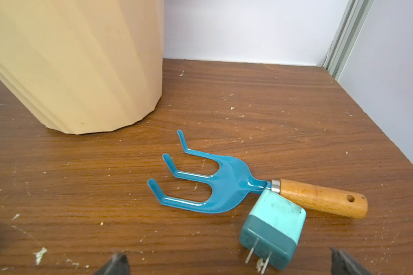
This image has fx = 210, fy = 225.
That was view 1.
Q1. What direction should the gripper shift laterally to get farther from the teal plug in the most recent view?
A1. Left

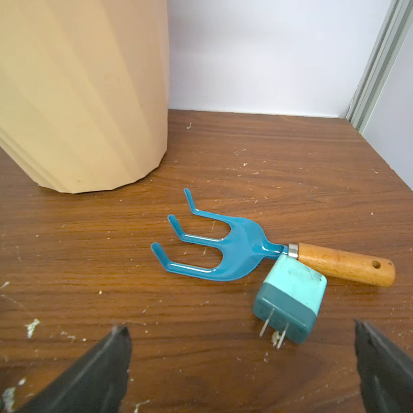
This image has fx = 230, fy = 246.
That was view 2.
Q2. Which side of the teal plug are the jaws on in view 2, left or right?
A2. Left

